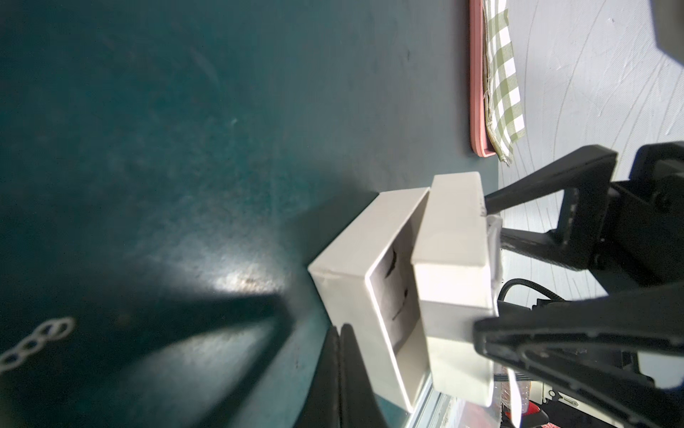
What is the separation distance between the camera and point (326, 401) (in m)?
0.062

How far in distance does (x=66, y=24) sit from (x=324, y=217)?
0.293ft

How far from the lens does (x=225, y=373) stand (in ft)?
0.259

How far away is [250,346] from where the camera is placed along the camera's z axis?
0.280 feet

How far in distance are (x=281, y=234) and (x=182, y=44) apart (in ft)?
0.205

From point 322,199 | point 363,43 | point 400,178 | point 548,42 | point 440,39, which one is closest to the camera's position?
point 322,199

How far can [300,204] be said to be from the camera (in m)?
0.101

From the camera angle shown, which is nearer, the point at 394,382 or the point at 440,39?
the point at 394,382

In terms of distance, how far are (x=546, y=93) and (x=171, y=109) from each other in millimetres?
630

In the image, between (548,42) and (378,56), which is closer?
(378,56)

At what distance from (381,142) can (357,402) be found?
123mm

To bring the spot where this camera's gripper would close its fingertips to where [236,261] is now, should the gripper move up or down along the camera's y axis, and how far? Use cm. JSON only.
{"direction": "up", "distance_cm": 3.3}

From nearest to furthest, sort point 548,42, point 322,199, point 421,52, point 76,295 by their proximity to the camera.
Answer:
point 76,295 < point 322,199 < point 421,52 < point 548,42

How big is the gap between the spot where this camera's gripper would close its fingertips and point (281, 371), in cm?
2.6

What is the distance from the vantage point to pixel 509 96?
1.401ft

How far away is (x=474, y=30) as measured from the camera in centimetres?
28.9

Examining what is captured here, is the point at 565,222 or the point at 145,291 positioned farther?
the point at 565,222

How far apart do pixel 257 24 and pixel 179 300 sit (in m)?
0.087

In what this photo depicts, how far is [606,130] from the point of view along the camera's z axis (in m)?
0.428

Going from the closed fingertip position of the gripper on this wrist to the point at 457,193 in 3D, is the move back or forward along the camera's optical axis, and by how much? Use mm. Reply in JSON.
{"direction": "forward", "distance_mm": 31}

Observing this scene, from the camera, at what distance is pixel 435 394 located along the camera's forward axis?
24.9 centimetres

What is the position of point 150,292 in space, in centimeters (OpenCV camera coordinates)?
(-5.0, 2.1, 6.3)

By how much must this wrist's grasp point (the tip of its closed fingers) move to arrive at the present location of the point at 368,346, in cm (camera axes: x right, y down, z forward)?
(1.2, 0.4, 0.5)

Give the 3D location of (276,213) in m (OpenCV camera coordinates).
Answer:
(-0.024, 0.002, 0.092)

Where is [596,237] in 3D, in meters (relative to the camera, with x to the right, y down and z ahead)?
(0.142, 0.016, 0.132)

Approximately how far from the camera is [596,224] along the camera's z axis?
13.0 cm

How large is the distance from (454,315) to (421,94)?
0.161 meters
